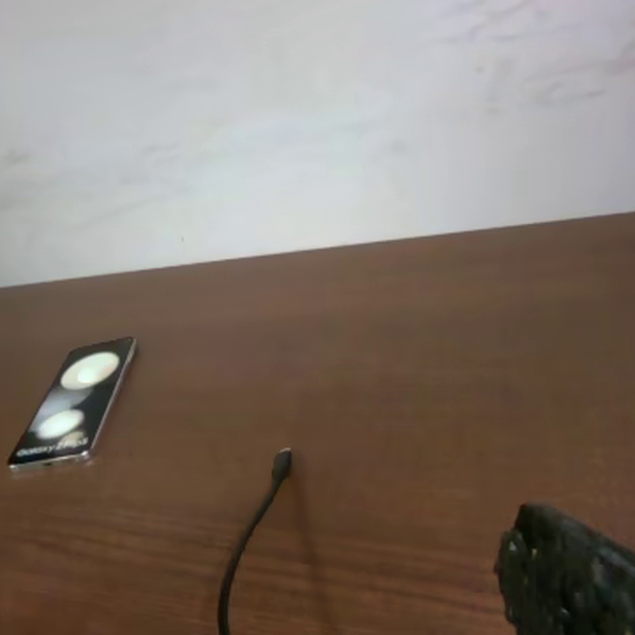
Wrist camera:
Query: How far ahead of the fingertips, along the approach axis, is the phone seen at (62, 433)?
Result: Roughly 30.6 cm.
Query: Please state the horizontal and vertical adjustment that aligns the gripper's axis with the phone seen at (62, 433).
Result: Left: 14.5 cm, down: 20.6 cm.
